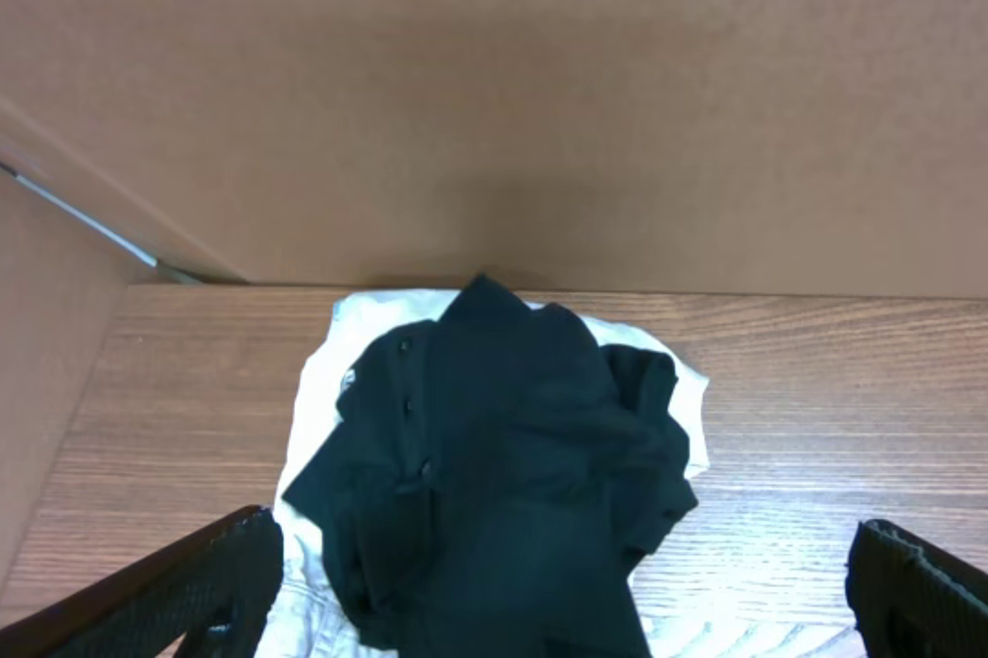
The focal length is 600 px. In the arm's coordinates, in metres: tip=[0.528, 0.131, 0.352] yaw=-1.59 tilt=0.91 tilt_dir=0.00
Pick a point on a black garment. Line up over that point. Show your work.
Black garment: at (491, 490)
Going straight down, the gripper lands at: (573, 596)
Offset right in the picture ≈ -0.043 m
Offset up in the picture ≈ 0.050 m
Picture right, in the arm's axes = (cos(yaw), sin(yaw)) = (cos(-1.59), sin(-1.59)) = (-0.019, -1.000)
Picture up, in the arm's axes = (-sin(yaw), cos(yaw)) = (1.000, -0.019)
Move = offset right × picture right + offset up × picture up = -0.043 × (-0.019, -1.000) + 0.050 × (1.000, -0.019) = (0.051, 0.042) m
Target = tip + move = (0.528, 0.131) + (0.051, 0.042) = (0.579, 0.173) m
Length of the move = √(0.051² + 0.042²) = 0.066 m
Lined up already (within 0.02 m)? 0.066 ≥ 0.02, so no
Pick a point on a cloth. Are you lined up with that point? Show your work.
Cloth: at (308, 629)
Going straight down, the gripper lands at: (573, 596)
Offset right in the picture ≈ -0.148 m
Offset up in the picture ≈ -0.017 m
Picture right, in the arm's axes = (cos(yaw), sin(yaw)) = (cos(-1.59), sin(-1.59)) = (-0.019, -1.000)
Picture up, in the arm's axes = (-sin(yaw), cos(yaw)) = (1.000, -0.019)
Move = offset right × picture right + offset up × picture up = -0.148 × (-0.019, -1.000) + (-0.017) × (1.000, -0.019) = (-0.014, 0.148) m
Target = tip + move = (0.528, 0.131) + (-0.014, 0.148) = (0.514, 0.279) m
Length of the move = √((-0.014)² + 0.148²) = 0.149 m
Lined up (within 0.02 m)? 0.149 ≥ 0.02, so no
